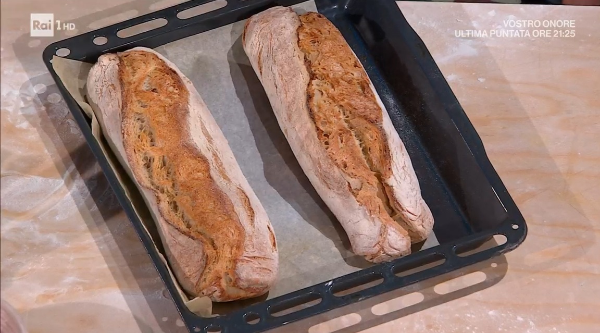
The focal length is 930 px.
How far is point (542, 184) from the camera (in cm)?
122.4
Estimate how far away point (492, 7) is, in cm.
136.5
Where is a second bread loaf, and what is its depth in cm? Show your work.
Location: (338, 131)
Opposite edges: (271, 8), (408, 253)
Size in pixels = √((408 - 271)² + (253 - 8)²) = 281 px
Real size ≈ 35.1 cm
Distance from the camera = focal length · real size / size in pixels = 930 · 35.1 / 281 = 116.2 cm
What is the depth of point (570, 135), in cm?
126.8
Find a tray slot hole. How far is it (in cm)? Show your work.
Location: (295, 305)
Opposite edges: (269, 313), (320, 296)
Size in pixels = √((320 - 269)² + (313 - 296)²) = 54 px
Real size ≈ 6.3 cm
Distance from the camera = focal length · real size / size in pixels = 930 · 6.3 / 54 = 108.5 cm
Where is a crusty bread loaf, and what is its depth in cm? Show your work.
Location: (184, 175)
Opposite edges: (115, 54), (252, 296)
Size in pixels = √((252 - 115)² + (296 - 54)²) = 278 px
Real size ≈ 33.2 cm
Distance from the camera = focal length · real size / size in pixels = 930 · 33.2 / 278 = 111.1 cm
